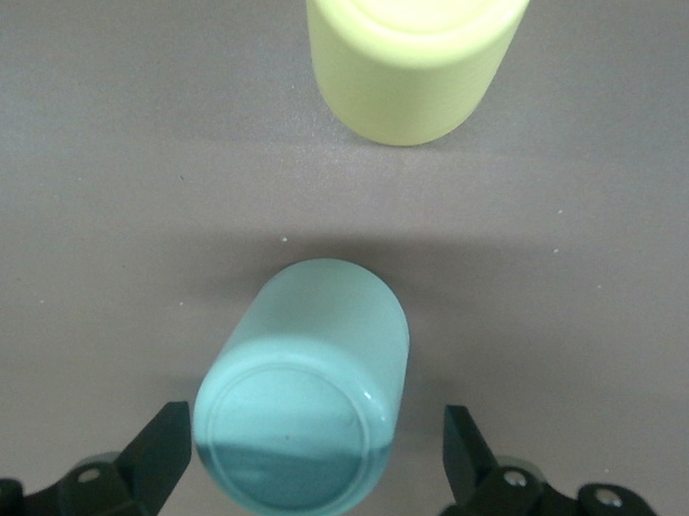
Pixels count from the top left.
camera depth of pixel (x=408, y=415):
19.8 centimetres
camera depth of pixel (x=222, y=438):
11.7 centimetres
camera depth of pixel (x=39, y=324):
20.7 centimetres
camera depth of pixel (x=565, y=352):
18.8 centimetres
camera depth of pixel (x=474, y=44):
10.1 centimetres
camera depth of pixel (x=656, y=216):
17.8 centimetres
